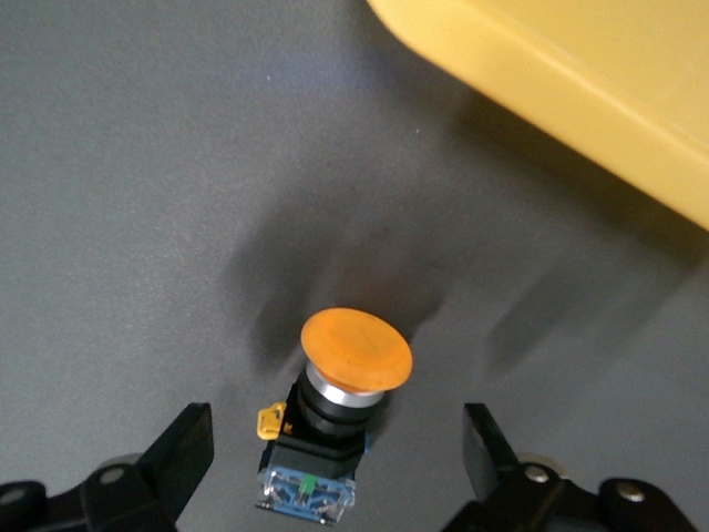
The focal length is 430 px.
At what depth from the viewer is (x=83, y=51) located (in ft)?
0.421

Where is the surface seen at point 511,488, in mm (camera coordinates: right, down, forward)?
(36, 52, 100)

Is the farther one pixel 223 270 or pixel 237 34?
pixel 223 270

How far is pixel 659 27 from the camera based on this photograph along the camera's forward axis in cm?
12.6

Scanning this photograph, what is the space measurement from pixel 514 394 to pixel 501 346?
0.024 m

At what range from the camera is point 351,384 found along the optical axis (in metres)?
0.134

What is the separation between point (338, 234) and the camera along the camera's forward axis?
0.151 metres

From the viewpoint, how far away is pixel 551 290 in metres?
0.160

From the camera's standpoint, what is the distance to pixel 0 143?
137 mm

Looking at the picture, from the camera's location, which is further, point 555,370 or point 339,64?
point 555,370

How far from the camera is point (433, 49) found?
3.93 inches

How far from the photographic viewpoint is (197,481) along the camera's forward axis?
139 mm

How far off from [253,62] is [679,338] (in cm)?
18.7

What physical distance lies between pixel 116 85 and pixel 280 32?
0.177 ft

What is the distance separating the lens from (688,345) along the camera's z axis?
16.9 centimetres

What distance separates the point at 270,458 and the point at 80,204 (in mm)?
110

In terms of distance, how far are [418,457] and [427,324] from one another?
6.5cm

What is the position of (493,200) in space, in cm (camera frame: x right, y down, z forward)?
(4.7, -2.3, 14.7)

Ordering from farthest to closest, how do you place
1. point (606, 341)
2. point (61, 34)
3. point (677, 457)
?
point (677, 457)
point (606, 341)
point (61, 34)

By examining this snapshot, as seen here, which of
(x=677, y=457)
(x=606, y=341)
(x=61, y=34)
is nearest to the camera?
(x=61, y=34)

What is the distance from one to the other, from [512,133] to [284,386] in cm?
12.6

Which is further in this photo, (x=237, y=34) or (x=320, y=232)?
(x=320, y=232)

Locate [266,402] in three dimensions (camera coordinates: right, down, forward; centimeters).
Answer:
(-3.7, 5.5, 17.6)
